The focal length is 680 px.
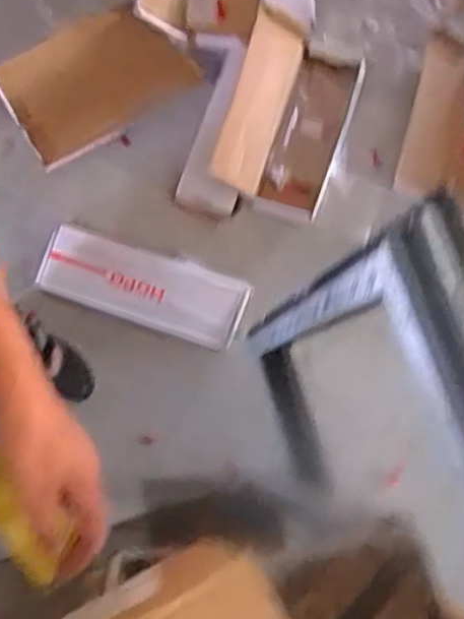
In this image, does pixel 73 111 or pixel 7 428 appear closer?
pixel 7 428

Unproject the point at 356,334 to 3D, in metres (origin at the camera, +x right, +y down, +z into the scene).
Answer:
(0.226, 0.042, 1.303)

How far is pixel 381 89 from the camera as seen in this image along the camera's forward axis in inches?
66.61

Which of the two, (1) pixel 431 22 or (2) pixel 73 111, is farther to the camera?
(1) pixel 431 22

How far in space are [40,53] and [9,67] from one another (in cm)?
7.8

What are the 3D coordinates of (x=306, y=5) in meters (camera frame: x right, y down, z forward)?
(0.171, -0.718, 1.593)

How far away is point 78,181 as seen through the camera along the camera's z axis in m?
1.472

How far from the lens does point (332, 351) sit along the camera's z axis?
1.324 m

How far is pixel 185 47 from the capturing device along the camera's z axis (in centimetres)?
147.0

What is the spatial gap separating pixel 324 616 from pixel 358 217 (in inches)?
38.83

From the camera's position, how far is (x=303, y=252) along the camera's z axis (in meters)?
1.469

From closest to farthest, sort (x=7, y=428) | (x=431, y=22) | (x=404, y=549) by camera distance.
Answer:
1. (x=7, y=428)
2. (x=404, y=549)
3. (x=431, y=22)

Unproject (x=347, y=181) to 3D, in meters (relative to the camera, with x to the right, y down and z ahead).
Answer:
(0.242, -0.278, 1.481)

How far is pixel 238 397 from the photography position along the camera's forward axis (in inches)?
60.89

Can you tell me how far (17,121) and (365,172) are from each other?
0.752 meters

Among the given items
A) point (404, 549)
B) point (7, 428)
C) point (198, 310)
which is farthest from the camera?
point (198, 310)

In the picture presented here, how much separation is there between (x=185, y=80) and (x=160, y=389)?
692mm

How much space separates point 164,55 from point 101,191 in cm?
33.1

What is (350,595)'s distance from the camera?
24.18 inches

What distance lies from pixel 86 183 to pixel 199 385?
0.519 metres

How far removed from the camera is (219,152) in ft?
4.828

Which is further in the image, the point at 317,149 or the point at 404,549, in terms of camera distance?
the point at 317,149

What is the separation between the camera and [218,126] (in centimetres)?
147.1
